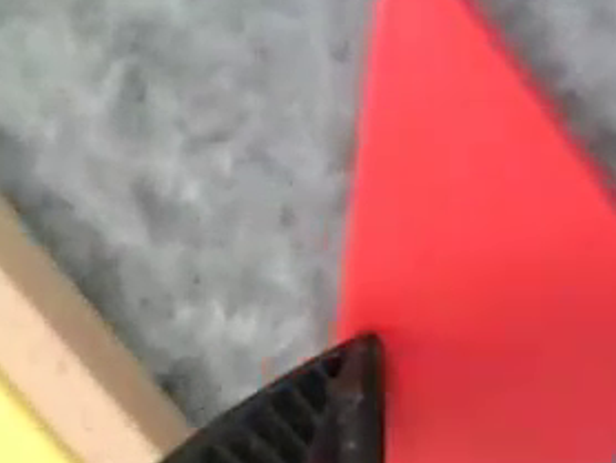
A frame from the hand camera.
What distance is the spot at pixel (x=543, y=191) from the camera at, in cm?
The spot at pixel (x=543, y=191) sits about 10.6 centimetres away.
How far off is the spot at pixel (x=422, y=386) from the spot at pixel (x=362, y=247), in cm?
roughly 2.1 centimetres
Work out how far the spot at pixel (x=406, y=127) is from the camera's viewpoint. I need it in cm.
The spot at pixel (x=406, y=127) sits about 10.5 centimetres away.
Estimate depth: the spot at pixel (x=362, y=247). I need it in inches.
About 4.5 inches.
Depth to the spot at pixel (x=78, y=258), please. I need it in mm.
I'd say 126 millimetres.
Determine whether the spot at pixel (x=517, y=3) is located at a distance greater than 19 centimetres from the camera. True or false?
False
